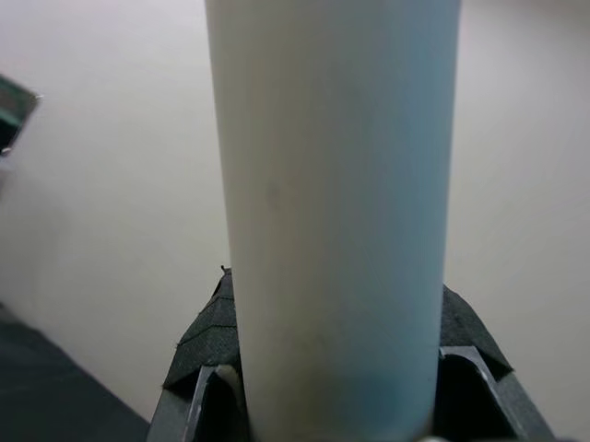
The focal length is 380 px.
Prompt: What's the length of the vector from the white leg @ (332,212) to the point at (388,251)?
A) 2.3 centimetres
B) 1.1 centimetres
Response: B

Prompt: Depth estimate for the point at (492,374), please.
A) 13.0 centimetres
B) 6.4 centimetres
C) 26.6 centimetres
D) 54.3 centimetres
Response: B

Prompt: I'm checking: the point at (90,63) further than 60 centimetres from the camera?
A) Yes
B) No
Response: A

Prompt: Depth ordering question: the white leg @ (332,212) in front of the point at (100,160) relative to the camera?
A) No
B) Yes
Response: B

